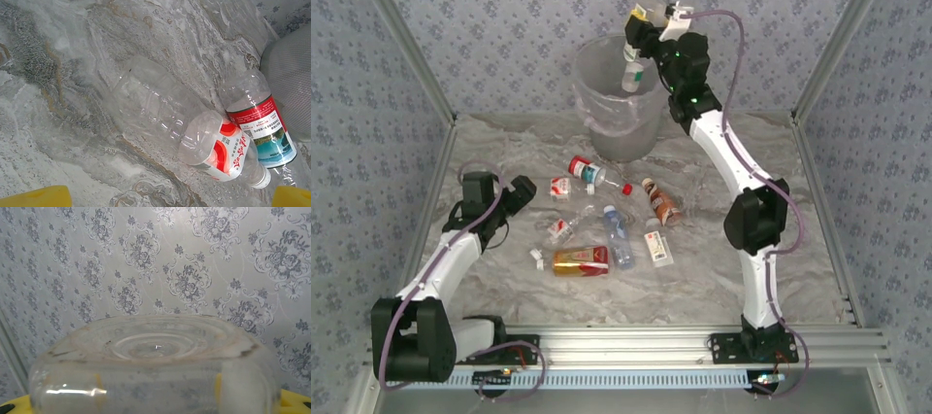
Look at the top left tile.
Which is in closer range of the fingertips, the red-and-blue labelled bottle at <261, 128> or the red-and-white labelled bottle at <225, 152>?
red-and-white labelled bottle
